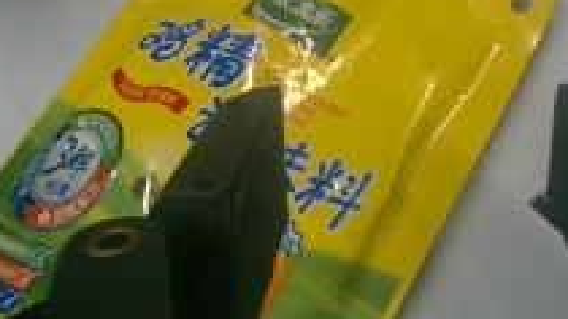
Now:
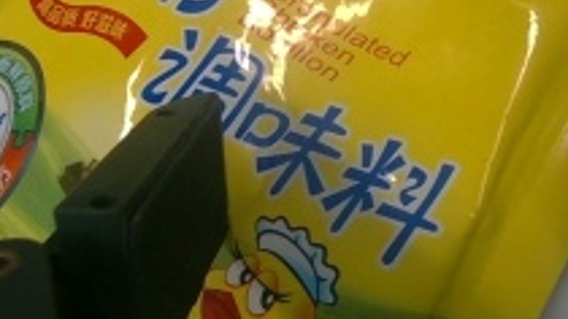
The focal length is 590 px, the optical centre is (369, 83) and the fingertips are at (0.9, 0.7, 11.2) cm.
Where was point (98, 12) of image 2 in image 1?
[159, 89]
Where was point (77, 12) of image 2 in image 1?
[145, 89]
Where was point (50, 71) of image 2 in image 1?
[126, 125]
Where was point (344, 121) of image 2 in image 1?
[309, 150]
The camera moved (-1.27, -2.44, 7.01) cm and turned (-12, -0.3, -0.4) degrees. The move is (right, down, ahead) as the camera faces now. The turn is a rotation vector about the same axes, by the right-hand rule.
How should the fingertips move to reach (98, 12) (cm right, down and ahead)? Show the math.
In image 1: (159, 89)
Lens distortion: small
Corrected for the turn = (159, 89) rotated by (12, 0.3, 0.4) degrees = (159, -38)
Shift in x = 159 − 98 = 61 px
Pixels from centre = 159 − 369 = -210 px
Depth = (focal length × move right − pixels from centre × move ahead) ÷ shift = (590 × (-1.27) − (-210) × 7.01) ÷ 61 = (-749.3 − (-1472.1)) ÷ 61 = 722.8 ÷ 61 = 11.8 cm
Right of the camera = (x − centre x) × depth ÷ focal length = (98 − 369) × 11.8 ÷ 590 = -5.4 cm
Down from the camera = (y − centre y) × depth ÷ focal length = (12 − 83) × 11.8 ÷ 590 = -1.4 cm
Offset = (right, down, depth) − fingertips = (-5.4, -1.4, 11.8) − (0.9, 0.7, 11.2) = (-6.3, -2.1, 0.6) cm
Between the fingers? no
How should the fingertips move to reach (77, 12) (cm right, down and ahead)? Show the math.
In image 1: (145, 89)
Lens distortion: small
Corrected for the turn = (145, 89) rotated by (12, 0.3, 0.4) degrees = (144, -38)
Shift in x = 144 − 77 = 67 px
Pixels from centre = 144 − 369 = -225 px
Depth = (focal length × move right − pixels from centre × move ahead) ÷ shift = (590 × (-1.27) − (-225) × 7.01) ÷ 67 = (-749.3 − (-1577.25)) ÷ 67 = 827.95 ÷ 67 = 12.4 cm
Right of the camera = (x − centre x) × depth ÷ focal length = (77 − 369) × 12.4 ÷ 590 = -6.1 cm
Down from the camera = (y − centre y) × depth ÷ focal length = (12 − 83) × 12.4 ÷ 590 = -1.5 cm
Offset = (right, down, depth) − fingertips = (-6.1, -1.5, 12.4) − (0.9, 0.7, 11.2) = (-7.0, -2.2, 1.2) cm
Between the fingers? no
